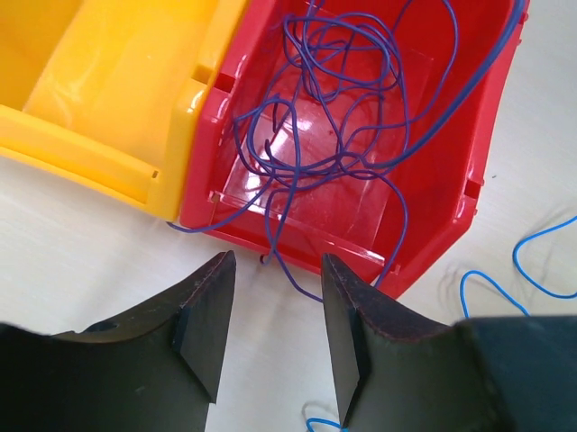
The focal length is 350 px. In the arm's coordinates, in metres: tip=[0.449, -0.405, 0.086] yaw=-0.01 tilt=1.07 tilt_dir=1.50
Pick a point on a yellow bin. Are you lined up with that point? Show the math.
Yellow bin: at (106, 78)
Where the gripper would land if lowered vertically: (270, 266)
Offset right in the picture ~ -0.096 m
Offset up in the picture ~ 0.109 m
Picture right, in the arm's axes = (cos(yaw), sin(yaw)) = (cos(-0.01), sin(-0.01)) = (1.000, -0.010)
Picture up, in the arm's axes = (-sin(yaw), cos(yaw)) = (0.010, 1.000)
Move = offset right * picture right + offset up * picture up = -0.096 * (1.000, -0.010) + 0.109 * (0.010, 1.000) = (-0.095, 0.110) m
Goal = tip + move = (0.449, -0.405) + (-0.095, 0.110) = (0.354, -0.295) m
Distance to move = sqrt((-0.095)**2 + 0.110**2) = 0.145 m
Lined up (within 0.02 m)? 0.145 >= 0.02, so no
